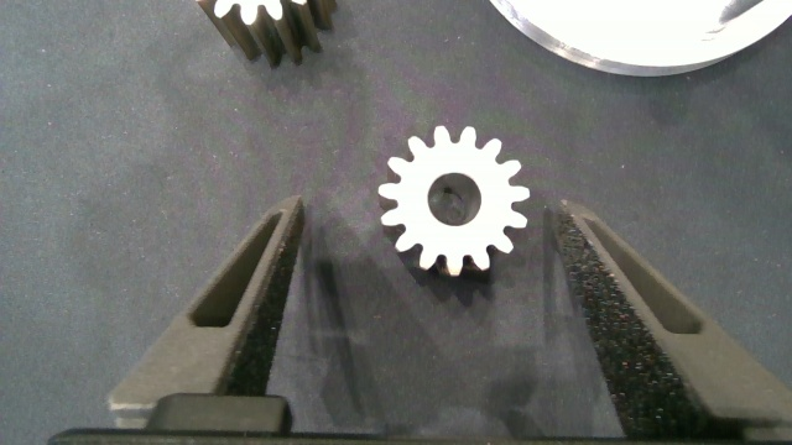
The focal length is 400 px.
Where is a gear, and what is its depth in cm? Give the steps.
Pixel: (449, 162)
Edges: (450, 275), (456, 144)
Size in pixels = √((456 - 450)² + (275 - 144)²) = 131 px
True size ≈ 3.6 cm
Depth = focal length × true size / size in pixels = 400 × 3.6 / 131 = 11.0 cm
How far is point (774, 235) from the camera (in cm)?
14.0
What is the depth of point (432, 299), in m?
0.133
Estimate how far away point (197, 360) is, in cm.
6.8
